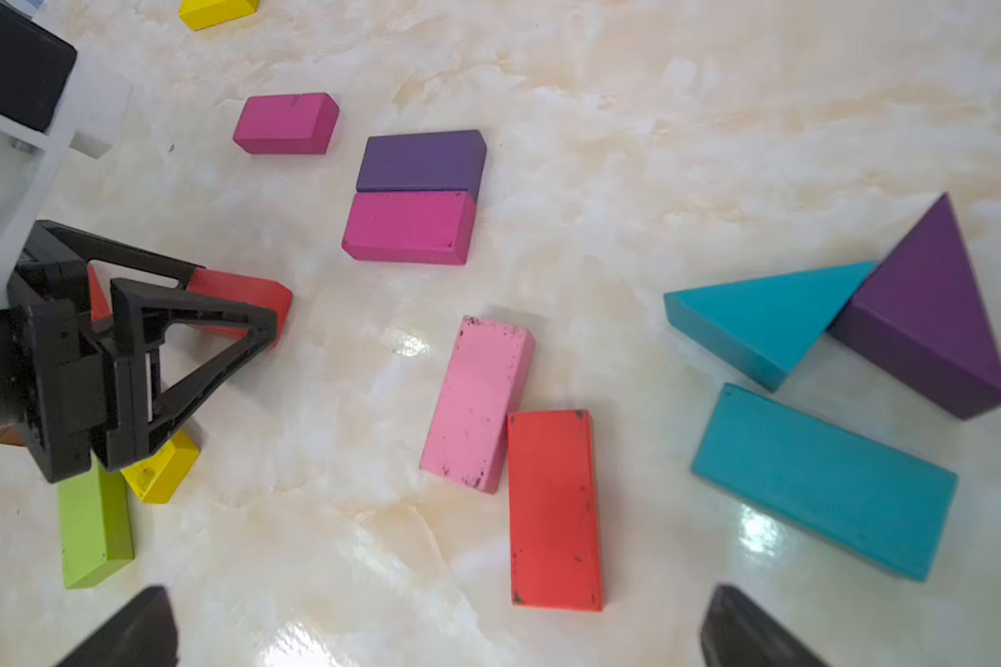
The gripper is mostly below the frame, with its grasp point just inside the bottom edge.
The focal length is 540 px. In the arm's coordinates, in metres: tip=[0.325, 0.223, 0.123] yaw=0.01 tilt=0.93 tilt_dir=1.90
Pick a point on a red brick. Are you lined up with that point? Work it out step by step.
Red brick: pixel (556, 511)
Spot straight below the gripper: (552, 599)
Offset right in the image ≈ 0.003 m
Offset up in the image ≈ 0.026 m
Image right, in the arm's axes = (cos(yaw), sin(yaw)) = (cos(0.01), sin(0.01)) = (1.000, 0.010)
Image up, in the arm's axes = (-sin(yaw), cos(yaw)) = (-0.010, 1.000)
Move = offset right × image right + offset up × image up = 0.003 × (1.000, 0.010) + 0.026 × (-0.010, 1.000) = (0.003, 0.026) m
Goal = tip + move = (0.325, 0.223) + (0.003, 0.026) = (0.328, 0.249) m
Distance to move = √(0.003² + 0.026²) = 0.026 m
Lined up (within 0.02 m)? 0.026 ≥ 0.02, so no
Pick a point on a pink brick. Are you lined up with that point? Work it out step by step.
Pink brick: pixel (475, 406)
Spot straight below the gripper: (552, 599)
Offset right in the image ≈ -0.025 m
Offset up in the image ≈ 0.062 m
Image right, in the arm's axes = (cos(yaw), sin(yaw)) = (cos(0.01), sin(0.01)) = (1.000, 0.010)
Image up, in the arm's axes = (-sin(yaw), cos(yaw)) = (-0.010, 1.000)
Move = offset right × image right + offset up × image up = -0.025 × (1.000, 0.010) + 0.062 × (-0.010, 1.000) = (-0.026, 0.062) m
Goal = tip + move = (0.325, 0.223) + (-0.026, 0.062) = (0.299, 0.285) m
Distance to move = √((-0.026)² + 0.062²) = 0.067 m
Lined up (within 0.02 m)? 0.067 ≥ 0.02, so no
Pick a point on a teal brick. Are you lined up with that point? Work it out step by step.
Teal brick: pixel (827, 479)
Spot straight below the gripper: (552, 599)
Offset right in the image ≈ 0.083 m
Offset up in the image ≈ 0.032 m
Image right, in the arm's axes = (cos(yaw), sin(yaw)) = (cos(0.01), sin(0.01)) = (1.000, 0.010)
Image up, in the arm's axes = (-sin(yaw), cos(yaw)) = (-0.010, 1.000)
Move = offset right × image right + offset up × image up = 0.083 × (1.000, 0.010) + 0.032 × (-0.010, 1.000) = (0.083, 0.033) m
Goal = tip + move = (0.325, 0.223) + (0.083, 0.033) = (0.408, 0.256) m
Distance to move = √(0.083² + 0.033²) = 0.089 m
Lined up (within 0.02 m)? 0.089 ≥ 0.02, so no
